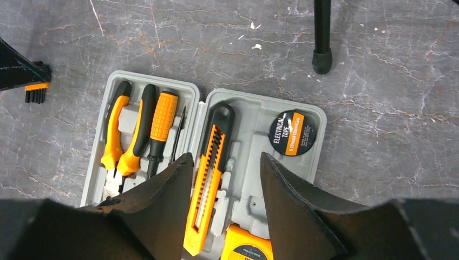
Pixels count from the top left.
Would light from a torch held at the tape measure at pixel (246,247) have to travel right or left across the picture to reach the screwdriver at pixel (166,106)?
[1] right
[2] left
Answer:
2
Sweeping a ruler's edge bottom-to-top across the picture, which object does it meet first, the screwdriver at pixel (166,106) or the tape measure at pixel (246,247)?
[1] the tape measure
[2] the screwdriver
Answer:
1
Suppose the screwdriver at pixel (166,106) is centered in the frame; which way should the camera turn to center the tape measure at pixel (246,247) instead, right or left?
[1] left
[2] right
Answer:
2
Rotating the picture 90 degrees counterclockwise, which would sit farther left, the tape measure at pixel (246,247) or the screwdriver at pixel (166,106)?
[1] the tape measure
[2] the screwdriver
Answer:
2
